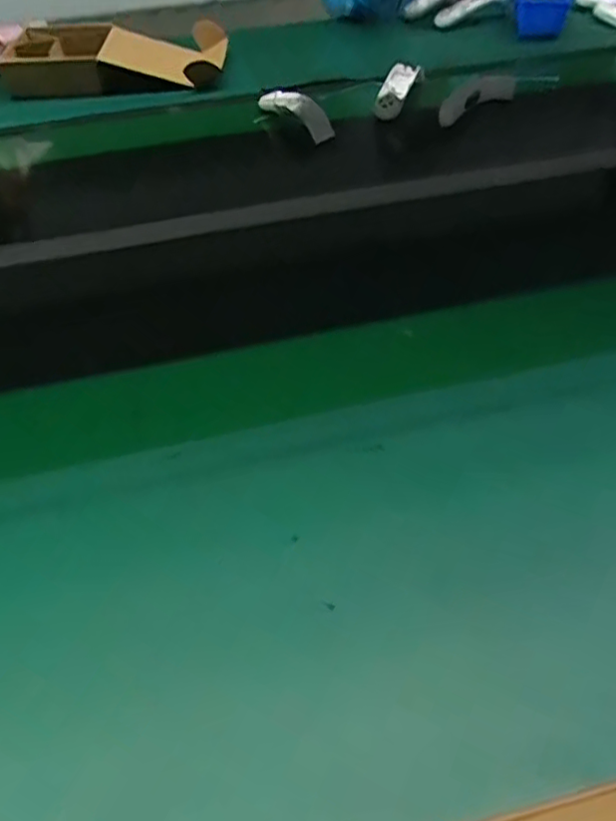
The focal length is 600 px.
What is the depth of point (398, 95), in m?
1.111
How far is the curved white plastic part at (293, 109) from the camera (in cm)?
108.9
